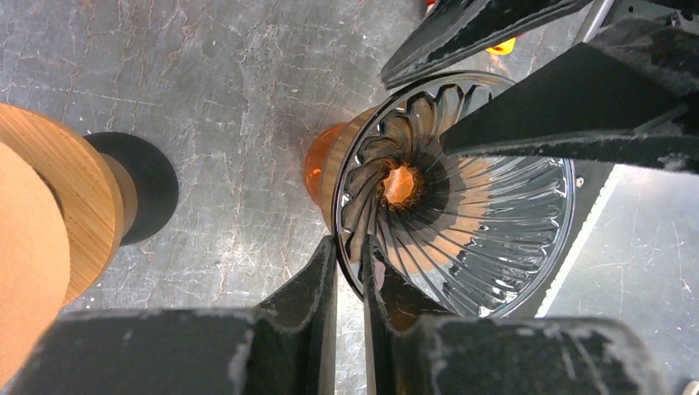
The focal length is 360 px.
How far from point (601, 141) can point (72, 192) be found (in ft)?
0.664

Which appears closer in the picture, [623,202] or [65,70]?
[65,70]

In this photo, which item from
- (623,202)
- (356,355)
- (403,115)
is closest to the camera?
(403,115)

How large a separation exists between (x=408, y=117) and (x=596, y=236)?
370 millimetres

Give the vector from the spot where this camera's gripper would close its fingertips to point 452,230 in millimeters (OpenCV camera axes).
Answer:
(51, -2, 30)

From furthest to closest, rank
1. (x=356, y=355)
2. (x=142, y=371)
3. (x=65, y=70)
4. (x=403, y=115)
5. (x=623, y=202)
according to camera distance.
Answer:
(x=623, y=202)
(x=356, y=355)
(x=65, y=70)
(x=403, y=115)
(x=142, y=371)

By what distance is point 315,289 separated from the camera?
8.9 cm

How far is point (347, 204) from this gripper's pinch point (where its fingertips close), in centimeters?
1.6

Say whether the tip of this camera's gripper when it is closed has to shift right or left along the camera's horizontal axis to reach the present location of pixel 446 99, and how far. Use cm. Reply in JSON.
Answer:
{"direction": "right", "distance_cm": 4.1}

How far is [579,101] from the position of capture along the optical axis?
0.105 m

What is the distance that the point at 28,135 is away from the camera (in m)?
0.150

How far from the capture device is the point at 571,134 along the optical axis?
10.1cm

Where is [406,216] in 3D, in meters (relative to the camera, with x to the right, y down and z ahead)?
(0.026, 0.009, 0.183)

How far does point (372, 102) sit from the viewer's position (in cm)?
32.9

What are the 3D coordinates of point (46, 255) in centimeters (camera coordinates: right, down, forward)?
(-8.9, 1.6, 10.2)

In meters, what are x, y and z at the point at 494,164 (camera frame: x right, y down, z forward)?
(0.067, -0.016, 0.172)

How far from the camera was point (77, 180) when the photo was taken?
6.17 inches

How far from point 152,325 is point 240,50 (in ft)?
1.006

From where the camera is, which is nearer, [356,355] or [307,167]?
[307,167]

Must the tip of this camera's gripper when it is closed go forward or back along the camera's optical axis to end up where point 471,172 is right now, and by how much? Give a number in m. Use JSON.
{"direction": "forward", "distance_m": 0.028}

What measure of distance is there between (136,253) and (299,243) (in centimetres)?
13.7

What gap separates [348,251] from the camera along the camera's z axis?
14.8 cm

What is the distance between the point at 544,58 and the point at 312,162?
264mm

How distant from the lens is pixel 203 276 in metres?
0.314

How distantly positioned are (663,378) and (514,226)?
0.492 m

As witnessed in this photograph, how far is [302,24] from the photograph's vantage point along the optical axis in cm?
30.6
